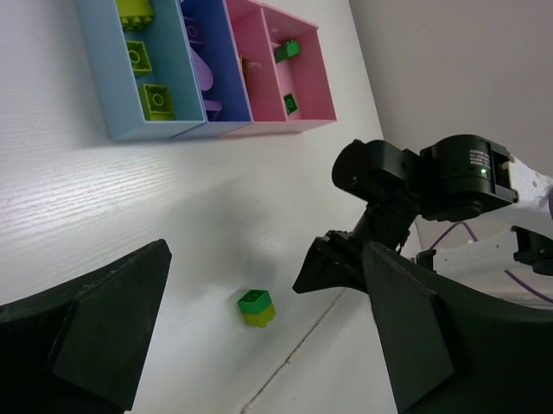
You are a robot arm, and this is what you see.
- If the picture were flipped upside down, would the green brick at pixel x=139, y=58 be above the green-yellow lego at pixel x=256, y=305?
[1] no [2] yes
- [1] no
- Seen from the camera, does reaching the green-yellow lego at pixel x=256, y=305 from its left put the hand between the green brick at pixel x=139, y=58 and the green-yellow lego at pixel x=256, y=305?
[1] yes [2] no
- [1] yes
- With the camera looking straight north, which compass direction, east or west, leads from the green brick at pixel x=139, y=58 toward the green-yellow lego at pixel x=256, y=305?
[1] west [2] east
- [2] east
